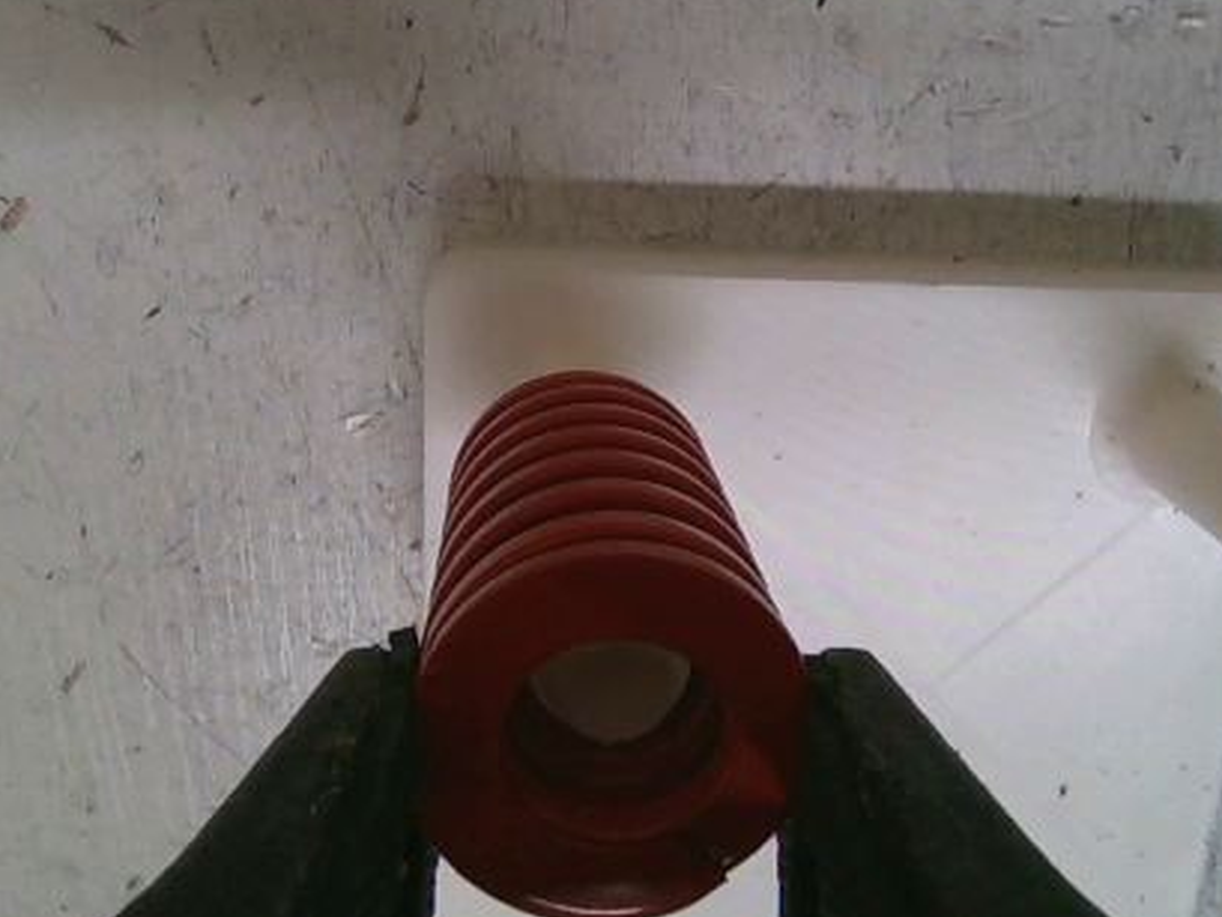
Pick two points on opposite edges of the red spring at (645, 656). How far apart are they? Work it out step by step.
Physical size ~ 2.7 cm
Endpoints: (429, 625), (805, 679)
Apparent size = sqrt((805 - 429)**2 + (679 - 625)**2) = 380 px
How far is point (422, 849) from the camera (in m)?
0.090
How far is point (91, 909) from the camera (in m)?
0.182
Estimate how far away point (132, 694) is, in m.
0.173
